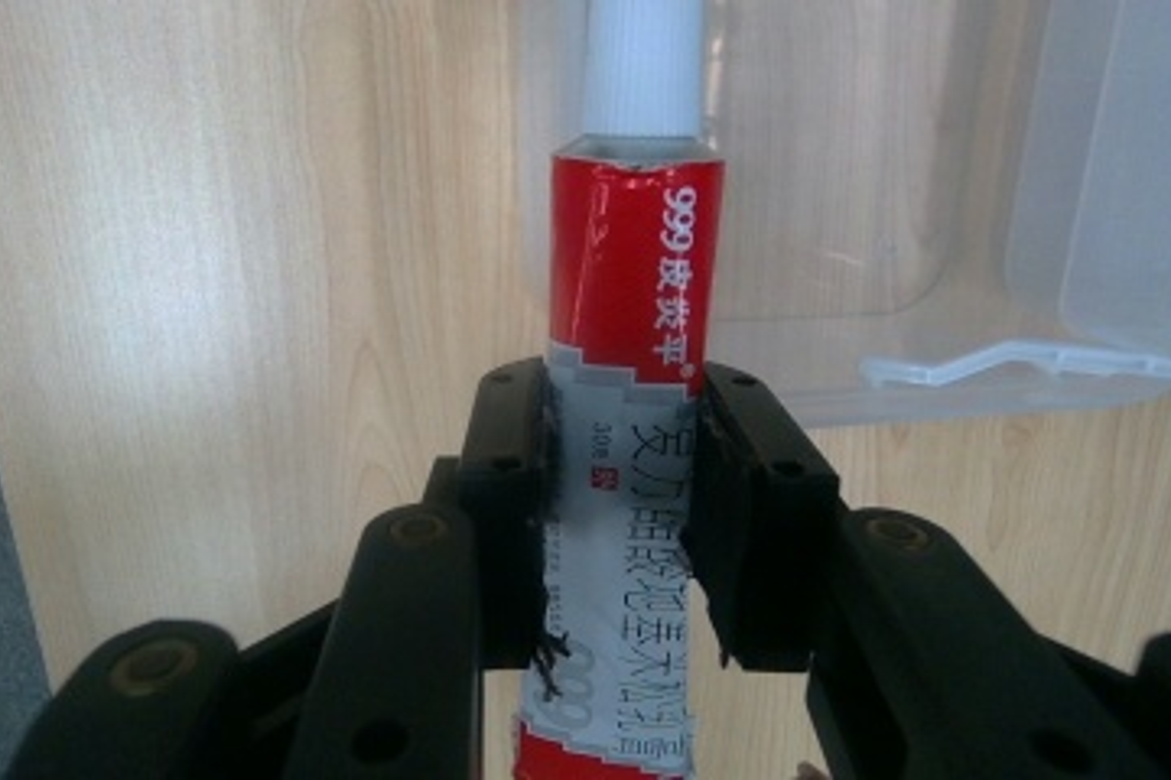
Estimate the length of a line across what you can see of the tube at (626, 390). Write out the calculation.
True size ≈ 1.8 cm
Opposite edges: (554, 387), (697, 394)
Apparent size = √((697 − 554)² + (394 − 387)²) = 143 px
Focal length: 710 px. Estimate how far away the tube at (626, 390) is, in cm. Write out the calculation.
Distance from the camera = focal length × true size ÷ apparent size = 710 × 1.8 ÷ 143 = 8.9 cm
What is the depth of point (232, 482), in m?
0.258
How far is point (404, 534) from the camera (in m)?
0.072
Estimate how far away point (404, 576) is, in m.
0.065
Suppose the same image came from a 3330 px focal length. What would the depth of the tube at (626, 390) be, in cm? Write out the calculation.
Distance from the camera = focal length × true size ÷ apparent size = 3330 × 1.8 ÷ 143 = 41.9 cm
